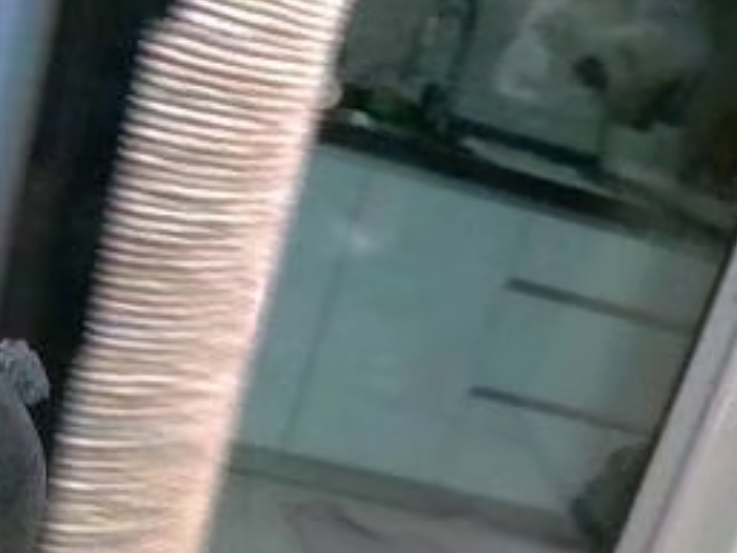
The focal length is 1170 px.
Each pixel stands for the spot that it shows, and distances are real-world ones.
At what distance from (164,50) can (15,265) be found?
27 millimetres

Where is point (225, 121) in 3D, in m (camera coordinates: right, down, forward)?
(-0.013, -0.014, 0.110)

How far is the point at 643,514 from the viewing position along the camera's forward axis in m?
1.310

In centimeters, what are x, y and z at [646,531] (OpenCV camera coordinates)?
(31.3, 28.9, 131.6)

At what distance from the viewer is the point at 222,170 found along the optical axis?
0.364 feet

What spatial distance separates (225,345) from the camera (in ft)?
0.384

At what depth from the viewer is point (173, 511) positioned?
0.119m

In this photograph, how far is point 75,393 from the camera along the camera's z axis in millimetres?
110

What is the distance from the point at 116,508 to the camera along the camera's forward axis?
11.4 centimetres

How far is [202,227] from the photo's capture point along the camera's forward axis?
0.112 meters

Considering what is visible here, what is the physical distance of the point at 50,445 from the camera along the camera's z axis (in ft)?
0.361

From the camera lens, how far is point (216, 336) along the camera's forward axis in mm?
116

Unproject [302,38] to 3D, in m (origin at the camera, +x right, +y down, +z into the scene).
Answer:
(-0.006, -0.023, 0.114)
